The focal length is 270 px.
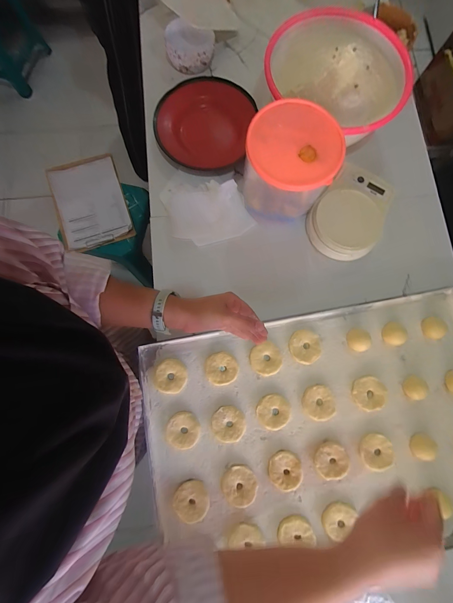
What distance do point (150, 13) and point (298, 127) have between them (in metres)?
0.53

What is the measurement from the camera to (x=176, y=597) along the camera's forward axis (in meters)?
0.26

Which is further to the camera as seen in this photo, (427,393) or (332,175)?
(427,393)

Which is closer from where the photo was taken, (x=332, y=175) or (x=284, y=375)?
(x=332, y=175)

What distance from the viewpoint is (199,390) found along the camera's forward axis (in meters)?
0.48

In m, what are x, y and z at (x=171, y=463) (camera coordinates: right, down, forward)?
(-0.092, 0.271, 0.446)

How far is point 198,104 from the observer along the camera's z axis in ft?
1.85

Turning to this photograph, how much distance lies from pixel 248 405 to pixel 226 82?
0.65 m

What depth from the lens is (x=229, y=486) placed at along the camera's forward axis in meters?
0.44

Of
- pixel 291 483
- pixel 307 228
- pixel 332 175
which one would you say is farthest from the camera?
pixel 307 228

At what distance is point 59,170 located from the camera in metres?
0.93

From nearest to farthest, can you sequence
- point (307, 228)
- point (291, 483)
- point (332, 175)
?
point (332, 175)
point (291, 483)
point (307, 228)

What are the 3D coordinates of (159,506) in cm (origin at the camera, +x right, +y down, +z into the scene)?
(-10.6, 32.7, 42.5)

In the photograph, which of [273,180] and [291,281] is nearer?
[273,180]

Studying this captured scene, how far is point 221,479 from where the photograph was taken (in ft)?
1.47

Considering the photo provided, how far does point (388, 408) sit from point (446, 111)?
1.52m

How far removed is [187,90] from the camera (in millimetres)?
556

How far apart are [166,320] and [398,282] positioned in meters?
0.45

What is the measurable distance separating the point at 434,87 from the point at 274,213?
1.44 metres

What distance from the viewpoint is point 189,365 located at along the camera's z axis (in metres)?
0.48

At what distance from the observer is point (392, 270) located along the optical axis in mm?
531

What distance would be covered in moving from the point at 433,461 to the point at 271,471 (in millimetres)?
278

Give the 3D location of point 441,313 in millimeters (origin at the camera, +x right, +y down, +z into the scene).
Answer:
(406, 22, 503)
